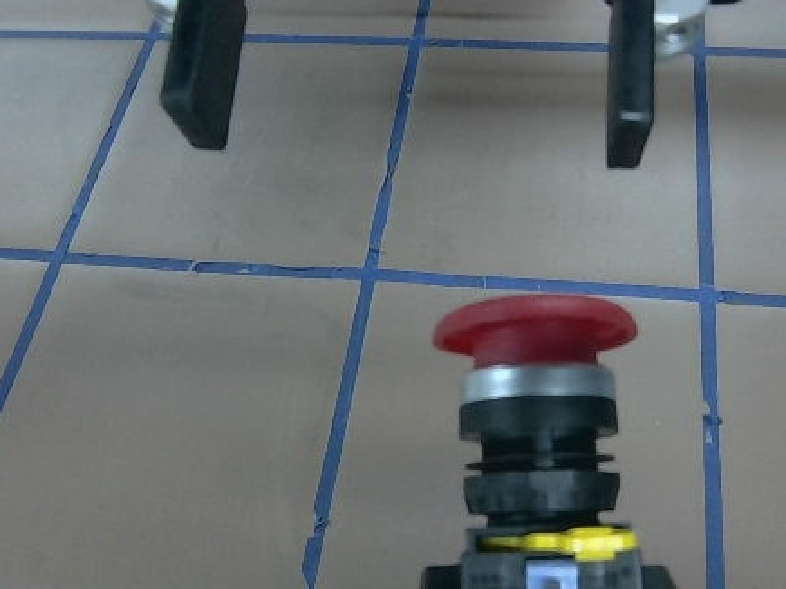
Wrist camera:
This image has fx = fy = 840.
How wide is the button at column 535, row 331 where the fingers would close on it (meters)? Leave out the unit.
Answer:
0.012
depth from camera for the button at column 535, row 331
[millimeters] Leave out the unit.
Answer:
144
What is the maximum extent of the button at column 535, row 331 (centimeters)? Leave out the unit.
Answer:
3.6
